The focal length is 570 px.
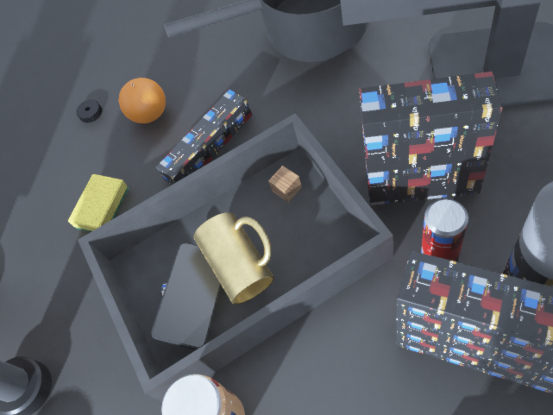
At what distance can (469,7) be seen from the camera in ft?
2.724

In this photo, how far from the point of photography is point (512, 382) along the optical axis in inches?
28.16

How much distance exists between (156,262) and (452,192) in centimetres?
46.7

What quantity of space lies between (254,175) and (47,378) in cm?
42.7

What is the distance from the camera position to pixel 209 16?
94.7 cm

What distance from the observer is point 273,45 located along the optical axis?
3.463ft

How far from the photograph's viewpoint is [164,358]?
0.815 meters

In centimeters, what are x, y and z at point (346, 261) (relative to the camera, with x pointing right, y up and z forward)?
(9.4, -7.3, 75.5)

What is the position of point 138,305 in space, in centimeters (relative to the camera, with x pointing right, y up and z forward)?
(-20.7, -14.8, 86.1)

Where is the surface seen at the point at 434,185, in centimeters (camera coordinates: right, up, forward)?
(23.2, 3.2, 82.3)

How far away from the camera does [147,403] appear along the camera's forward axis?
2.599 ft

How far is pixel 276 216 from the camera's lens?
889 millimetres

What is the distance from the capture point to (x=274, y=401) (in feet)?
2.496

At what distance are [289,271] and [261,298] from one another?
5.7 centimetres

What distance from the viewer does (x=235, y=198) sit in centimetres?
91.9

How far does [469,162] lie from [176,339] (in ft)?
1.534

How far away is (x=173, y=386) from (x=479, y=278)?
36.9 centimetres
